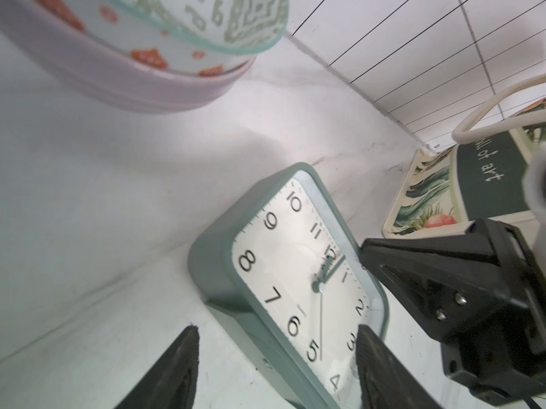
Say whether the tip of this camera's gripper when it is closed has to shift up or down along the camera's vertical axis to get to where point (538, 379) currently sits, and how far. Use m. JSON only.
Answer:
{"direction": "down", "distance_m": 0.033}

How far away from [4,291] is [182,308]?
70 millimetres

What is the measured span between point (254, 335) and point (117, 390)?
6.5 cm

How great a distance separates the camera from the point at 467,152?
1.035 ft

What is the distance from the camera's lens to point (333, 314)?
16.1cm

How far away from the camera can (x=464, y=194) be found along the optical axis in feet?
0.89

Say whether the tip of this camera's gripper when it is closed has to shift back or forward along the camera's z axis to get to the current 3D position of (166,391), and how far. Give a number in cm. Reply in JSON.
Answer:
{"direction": "back", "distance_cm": 2.7}

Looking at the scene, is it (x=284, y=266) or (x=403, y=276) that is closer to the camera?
(x=284, y=266)

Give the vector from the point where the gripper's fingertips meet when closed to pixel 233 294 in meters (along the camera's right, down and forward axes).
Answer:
(-0.019, -0.009, 0.019)

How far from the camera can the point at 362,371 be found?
0.08 meters

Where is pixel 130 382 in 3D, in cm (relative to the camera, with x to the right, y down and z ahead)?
(-6.6, 7.8, 10.6)

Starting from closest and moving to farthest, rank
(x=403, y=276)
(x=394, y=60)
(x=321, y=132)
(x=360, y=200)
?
(x=403, y=276) < (x=321, y=132) < (x=360, y=200) < (x=394, y=60)

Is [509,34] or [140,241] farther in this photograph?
[509,34]

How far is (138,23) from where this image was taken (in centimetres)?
6.5

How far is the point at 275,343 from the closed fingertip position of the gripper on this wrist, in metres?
0.03

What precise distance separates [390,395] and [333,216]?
0.12m

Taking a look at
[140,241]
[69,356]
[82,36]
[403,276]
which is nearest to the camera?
[82,36]

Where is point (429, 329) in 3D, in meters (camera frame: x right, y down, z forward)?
(0.114, 0.085, 0.167)

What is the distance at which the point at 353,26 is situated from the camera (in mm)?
286

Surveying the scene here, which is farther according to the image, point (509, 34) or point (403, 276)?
point (509, 34)

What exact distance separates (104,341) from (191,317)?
4.0 cm

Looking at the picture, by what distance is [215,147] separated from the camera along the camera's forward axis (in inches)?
6.43

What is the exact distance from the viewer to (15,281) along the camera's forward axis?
3.54 inches

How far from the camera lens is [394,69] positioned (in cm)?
35.6

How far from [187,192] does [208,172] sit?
20 millimetres

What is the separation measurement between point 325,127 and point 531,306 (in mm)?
212

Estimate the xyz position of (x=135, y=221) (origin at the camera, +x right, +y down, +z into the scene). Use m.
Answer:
(-0.073, 0.009, 0.121)
